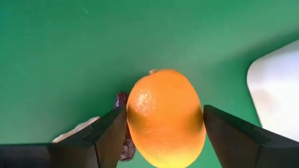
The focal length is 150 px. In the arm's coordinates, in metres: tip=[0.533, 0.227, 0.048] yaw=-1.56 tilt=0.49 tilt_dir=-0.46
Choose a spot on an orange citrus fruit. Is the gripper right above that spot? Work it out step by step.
Orange citrus fruit: at (166, 116)
Where the gripper would land: (165, 110)
Gap right in the picture ≈ -0.004 m
Gap up in the picture ≈ -0.003 m
Picture right, in the arm's axes = (cos(yaw), sin(yaw)) = (cos(-1.56), sin(-1.56)) = (0.011, -1.000)
Picture up, in the arm's axes = (-sin(yaw), cos(yaw)) = (1.000, 0.011)
Move = gap right * picture right + gap up * picture up = -0.004 * (0.011, -1.000) + (-0.003) * (1.000, 0.011) = (-0.003, 0.004) m
New position = tip + move = (0.533, 0.227) + (-0.003, 0.004) = (0.530, 0.231) m
Length of the move = sqrt((-0.003)^2 + 0.004^2) = 0.005 m
Lined up (within 0.02 m)? 0.005 < 0.02, so yes
